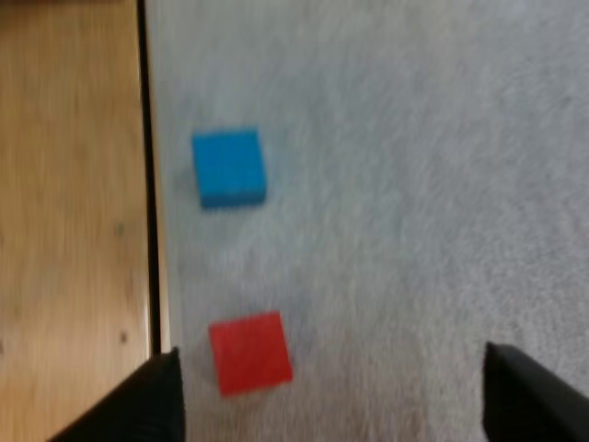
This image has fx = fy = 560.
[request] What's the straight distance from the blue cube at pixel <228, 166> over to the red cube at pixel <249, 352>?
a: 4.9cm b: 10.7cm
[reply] b
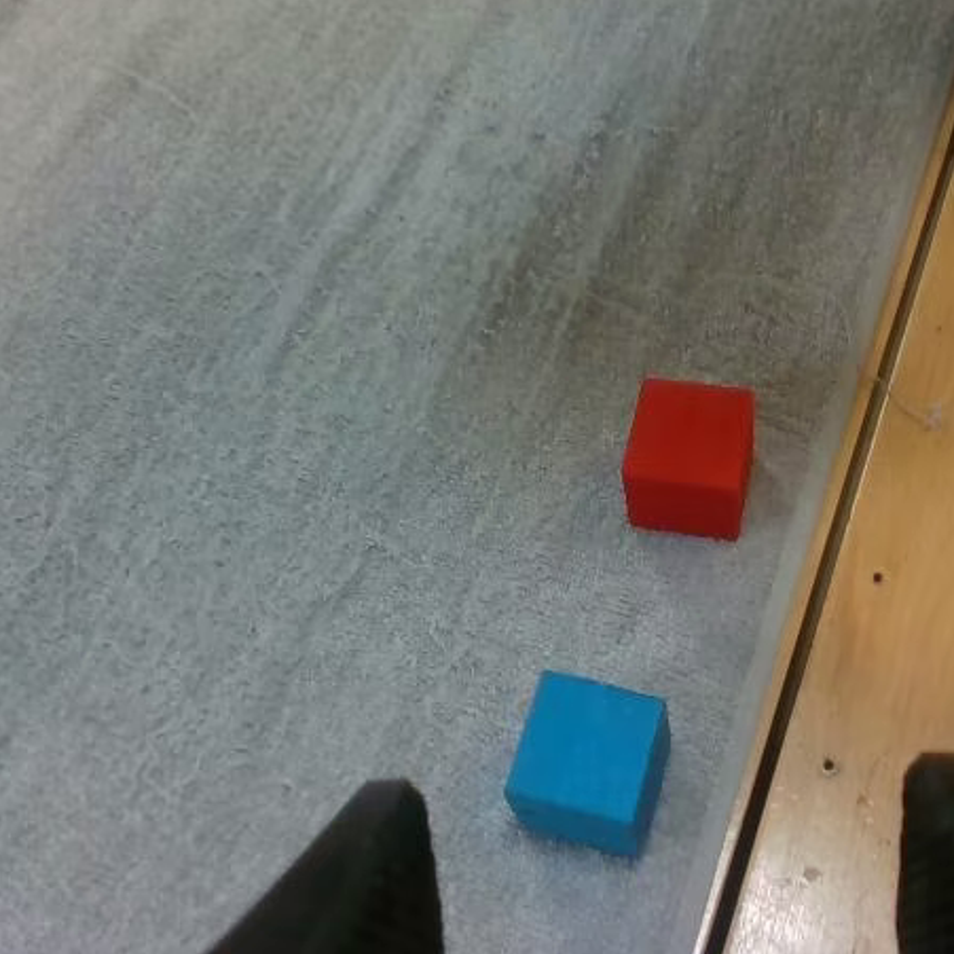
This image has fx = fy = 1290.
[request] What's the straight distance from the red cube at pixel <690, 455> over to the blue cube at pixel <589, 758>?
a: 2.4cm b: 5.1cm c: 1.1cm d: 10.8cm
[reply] d
